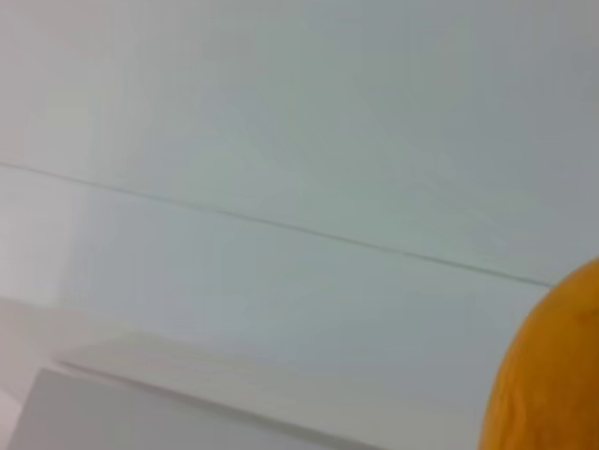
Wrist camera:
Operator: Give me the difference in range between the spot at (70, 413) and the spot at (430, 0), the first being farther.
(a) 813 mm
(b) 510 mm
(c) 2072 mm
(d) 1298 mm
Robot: (a) 813 mm
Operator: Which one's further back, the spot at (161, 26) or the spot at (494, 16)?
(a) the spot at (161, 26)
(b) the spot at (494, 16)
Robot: (a) the spot at (161, 26)
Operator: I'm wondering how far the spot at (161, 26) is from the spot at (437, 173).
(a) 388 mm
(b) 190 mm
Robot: (b) 190 mm
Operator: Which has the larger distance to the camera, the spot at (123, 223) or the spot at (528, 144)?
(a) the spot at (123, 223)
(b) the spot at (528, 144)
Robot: (a) the spot at (123, 223)
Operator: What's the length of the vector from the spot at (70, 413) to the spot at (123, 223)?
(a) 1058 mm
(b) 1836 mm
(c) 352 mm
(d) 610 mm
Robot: (d) 610 mm
